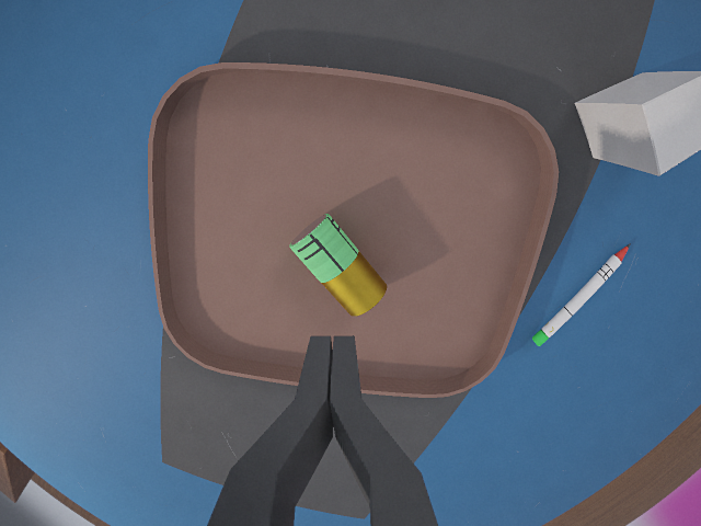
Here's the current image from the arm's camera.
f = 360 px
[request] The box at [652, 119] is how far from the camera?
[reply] 0.107 meters
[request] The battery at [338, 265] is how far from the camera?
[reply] 0.172 meters
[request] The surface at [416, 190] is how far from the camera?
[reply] 0.182 meters
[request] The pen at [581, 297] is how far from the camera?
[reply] 0.200 meters
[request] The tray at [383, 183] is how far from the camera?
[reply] 0.181 meters
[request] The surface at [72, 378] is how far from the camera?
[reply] 0.257 meters
